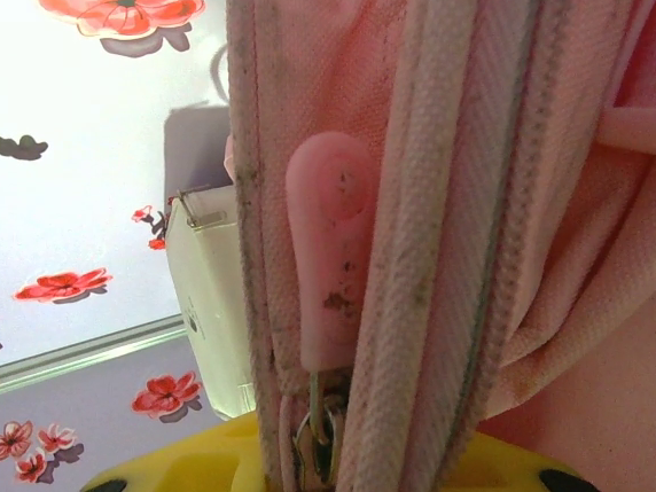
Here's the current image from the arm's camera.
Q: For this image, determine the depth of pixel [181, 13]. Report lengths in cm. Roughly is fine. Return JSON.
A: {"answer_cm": 37}
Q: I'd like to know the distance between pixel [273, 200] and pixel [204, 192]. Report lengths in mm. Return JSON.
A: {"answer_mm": 419}
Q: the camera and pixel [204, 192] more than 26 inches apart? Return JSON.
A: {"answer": false}
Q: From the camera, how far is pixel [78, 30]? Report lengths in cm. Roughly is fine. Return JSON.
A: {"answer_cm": 35}
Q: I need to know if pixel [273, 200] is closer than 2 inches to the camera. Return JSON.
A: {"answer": false}
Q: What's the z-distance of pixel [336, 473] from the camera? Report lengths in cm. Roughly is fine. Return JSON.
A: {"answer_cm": 6}
